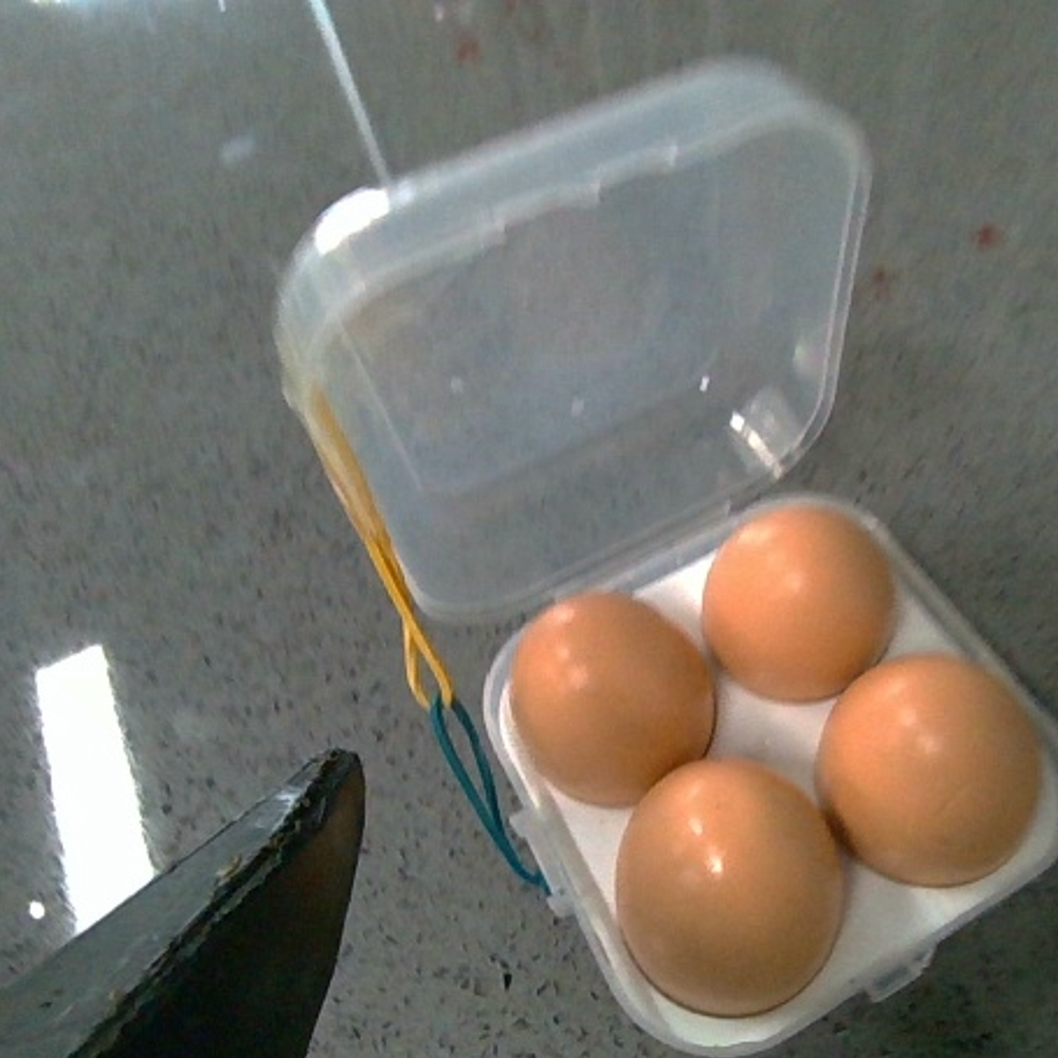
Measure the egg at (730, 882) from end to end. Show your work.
Actual size ≈ 4.3 cm
Opposite edges: (730, 759), (730, 1014)
Size in the image = 1014 − 759 = 255 px
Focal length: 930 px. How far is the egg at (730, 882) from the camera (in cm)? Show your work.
Distance = focal length × actual size / size in the image = 930 × 4.3 / 255 = 15.7 cm
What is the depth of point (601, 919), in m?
0.173
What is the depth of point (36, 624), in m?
0.267
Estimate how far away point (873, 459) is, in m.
0.279
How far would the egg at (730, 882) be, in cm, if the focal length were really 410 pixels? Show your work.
Distance = focal length × actual size / size in the image = 410 × 4.3 / 255 = 6.9 cm
